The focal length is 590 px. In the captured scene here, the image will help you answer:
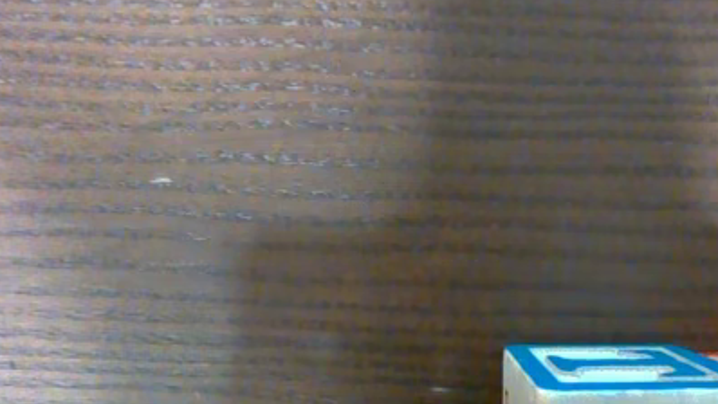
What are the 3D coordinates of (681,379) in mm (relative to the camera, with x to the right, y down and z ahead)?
(43, 24, 72)

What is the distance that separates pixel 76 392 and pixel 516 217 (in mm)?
81

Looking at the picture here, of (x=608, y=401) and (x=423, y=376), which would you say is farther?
(x=423, y=376)

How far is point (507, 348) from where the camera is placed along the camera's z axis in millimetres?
93

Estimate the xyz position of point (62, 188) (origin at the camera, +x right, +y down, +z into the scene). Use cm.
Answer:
(-5.0, -0.2, 10.8)

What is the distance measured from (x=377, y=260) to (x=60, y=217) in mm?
54

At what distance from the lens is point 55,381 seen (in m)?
0.11

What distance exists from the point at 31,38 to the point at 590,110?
0.314 feet

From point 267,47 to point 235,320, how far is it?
0.05 m

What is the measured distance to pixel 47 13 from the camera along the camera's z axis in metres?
0.11

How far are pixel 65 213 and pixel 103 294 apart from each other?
0.01 meters

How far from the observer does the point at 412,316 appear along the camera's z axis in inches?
3.91

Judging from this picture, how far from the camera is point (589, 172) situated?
0.317ft

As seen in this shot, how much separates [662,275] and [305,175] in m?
0.06

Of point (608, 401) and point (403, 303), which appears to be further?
point (403, 303)

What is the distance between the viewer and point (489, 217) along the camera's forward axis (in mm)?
98

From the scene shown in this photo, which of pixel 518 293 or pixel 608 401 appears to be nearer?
pixel 608 401

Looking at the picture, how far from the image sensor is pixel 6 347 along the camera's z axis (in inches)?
4.24

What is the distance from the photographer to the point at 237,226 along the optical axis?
10.4 centimetres

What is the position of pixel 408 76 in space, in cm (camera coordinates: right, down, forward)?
(0.9, -2.1, 10.1)

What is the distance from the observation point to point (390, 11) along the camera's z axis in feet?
0.34
